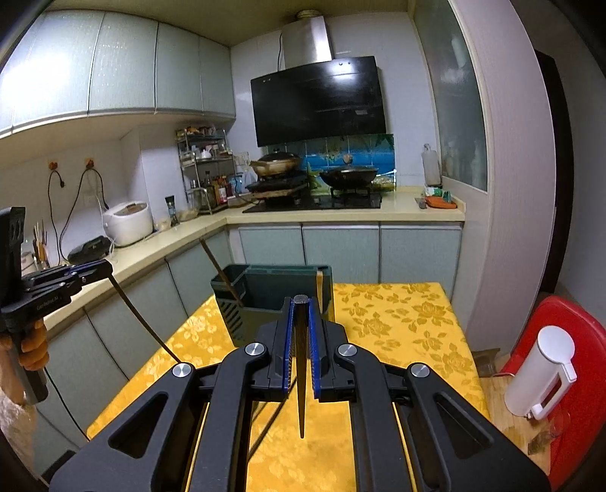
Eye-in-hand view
From the look of it, the spot at pixel (347, 175) is 1.06 m from the camera.
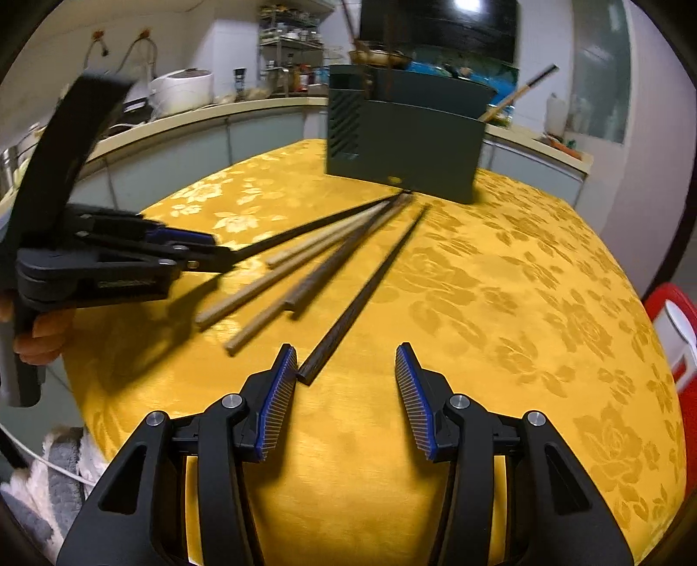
From the look of it, the spot at pixel (258, 112) is 0.78 m from the camera.
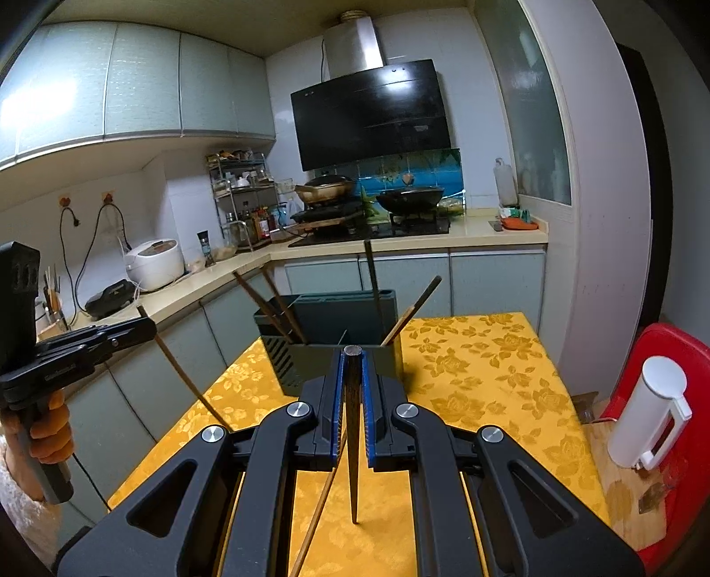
From the look of it, the spot at pixel (228, 204) is 1.39 m from the camera.
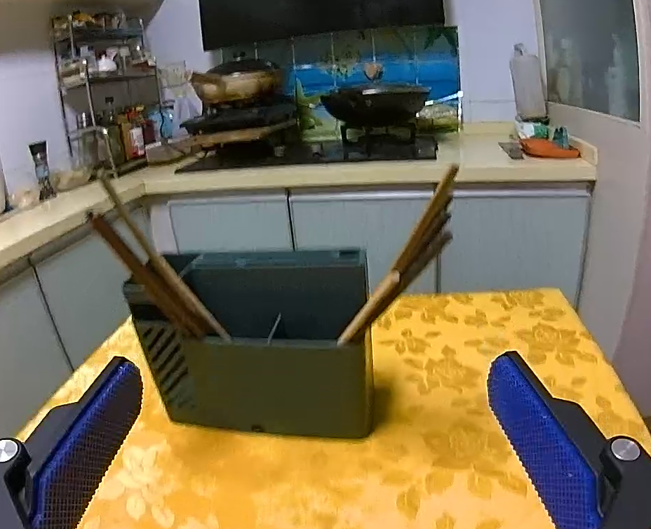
From the look of it, the spot at pixel (346, 394) is 0.35 m from the camera.
